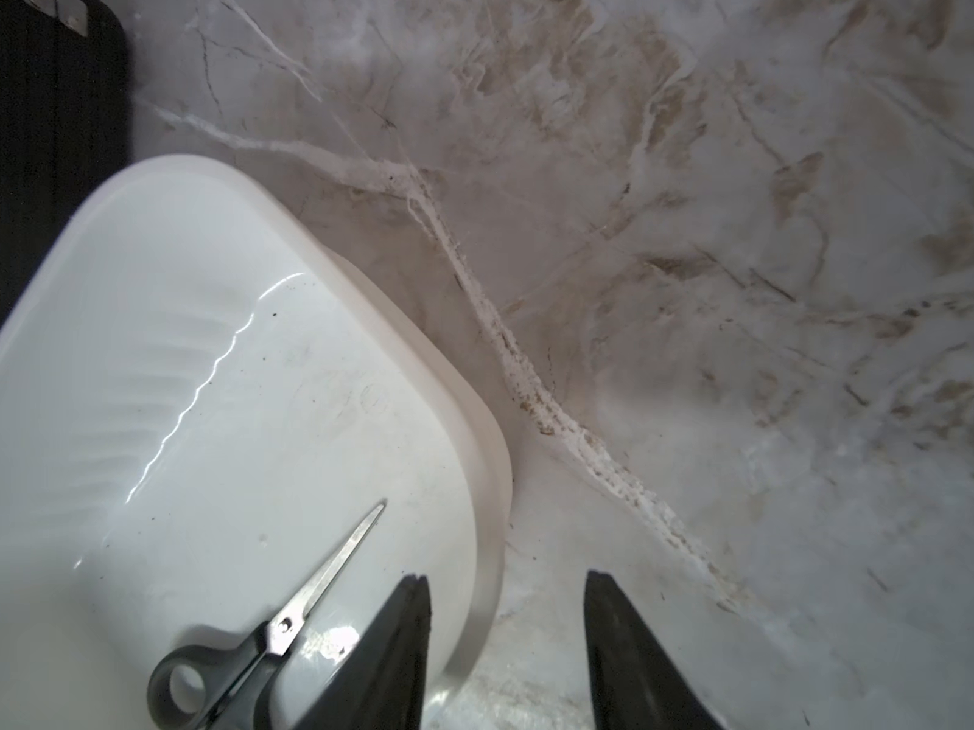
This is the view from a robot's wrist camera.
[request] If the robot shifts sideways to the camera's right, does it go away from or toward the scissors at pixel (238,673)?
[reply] Away from.
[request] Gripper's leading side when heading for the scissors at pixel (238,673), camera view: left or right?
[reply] Left.
